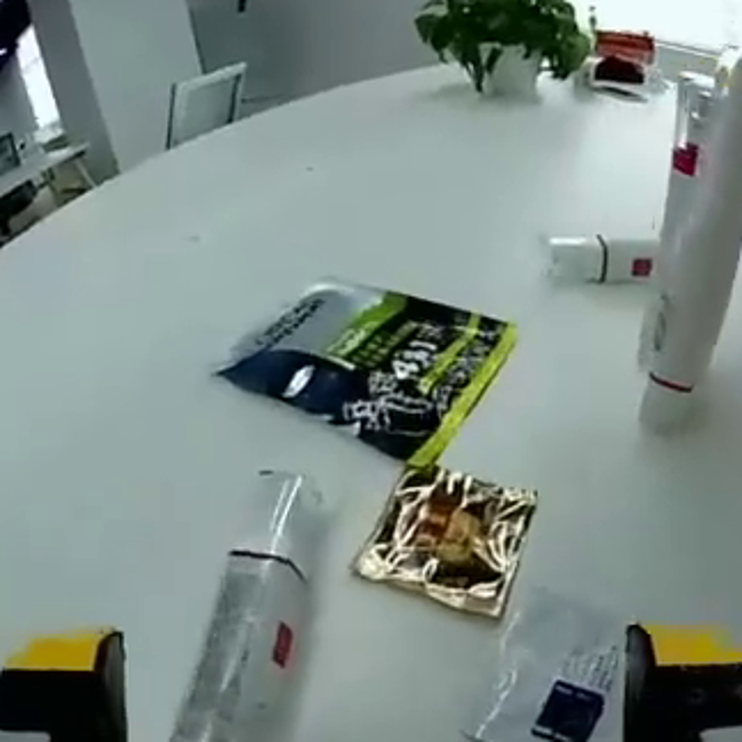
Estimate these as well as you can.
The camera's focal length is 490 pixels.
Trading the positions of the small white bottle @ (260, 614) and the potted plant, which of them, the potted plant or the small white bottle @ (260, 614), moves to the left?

the potted plant

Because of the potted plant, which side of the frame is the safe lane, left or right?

left

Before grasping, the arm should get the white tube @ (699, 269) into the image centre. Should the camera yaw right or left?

right

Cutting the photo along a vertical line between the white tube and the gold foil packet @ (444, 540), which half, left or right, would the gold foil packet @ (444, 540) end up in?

left

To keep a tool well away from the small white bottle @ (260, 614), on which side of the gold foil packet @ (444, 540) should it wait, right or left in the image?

right

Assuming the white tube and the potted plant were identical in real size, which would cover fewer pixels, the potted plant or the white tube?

the potted plant

